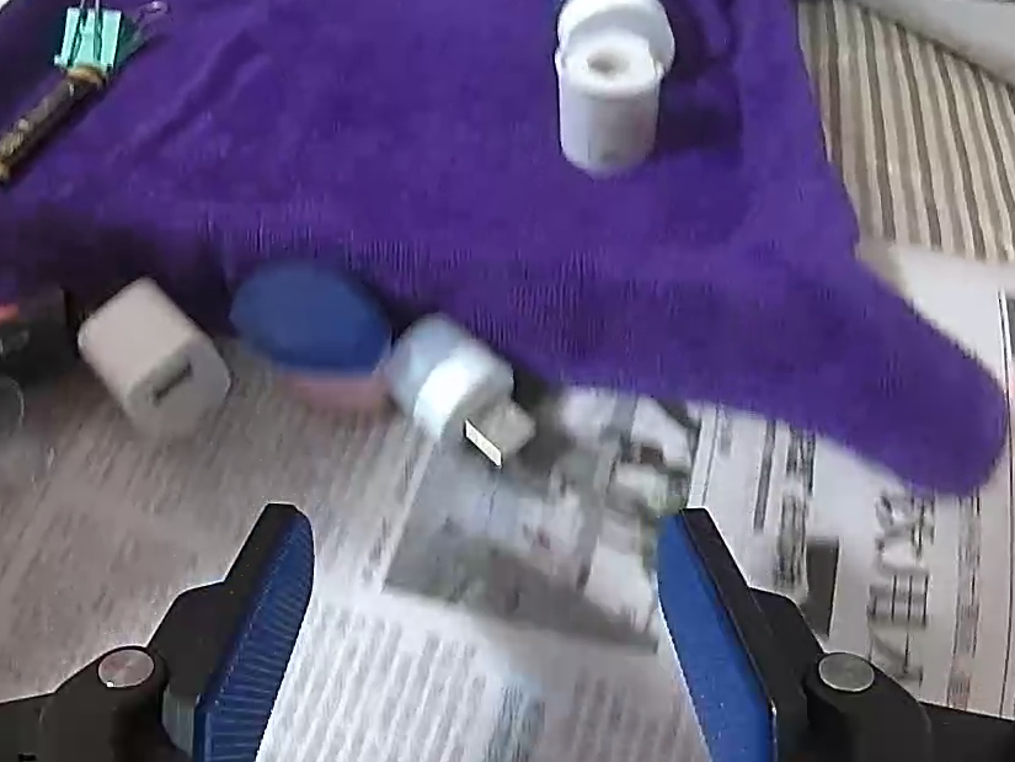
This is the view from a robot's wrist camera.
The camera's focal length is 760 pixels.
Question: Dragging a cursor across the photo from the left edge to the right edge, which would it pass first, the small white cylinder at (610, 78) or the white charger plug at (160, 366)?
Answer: the white charger plug

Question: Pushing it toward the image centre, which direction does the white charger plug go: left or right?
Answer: right

